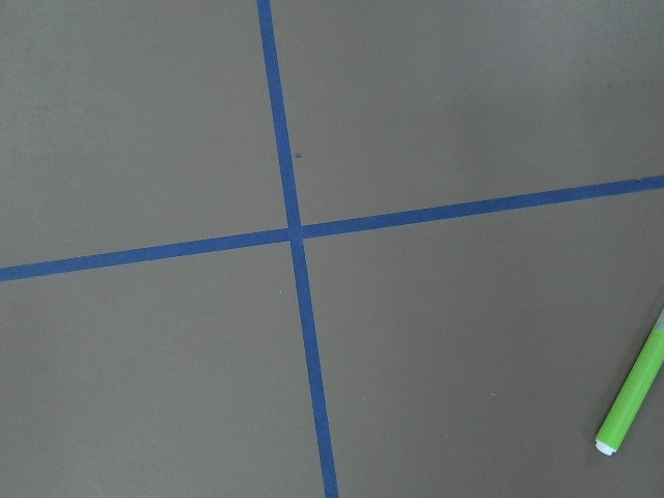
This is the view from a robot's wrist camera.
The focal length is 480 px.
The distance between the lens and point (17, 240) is 36.8 centimetres.
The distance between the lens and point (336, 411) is 36.3 centimetres.
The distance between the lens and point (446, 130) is 37.4 centimetres.
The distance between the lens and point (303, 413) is 36.3 centimetres.
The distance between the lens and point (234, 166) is 37.2 centimetres.
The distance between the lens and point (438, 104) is 37.5 centimetres.
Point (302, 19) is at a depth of 37.8 centimetres.
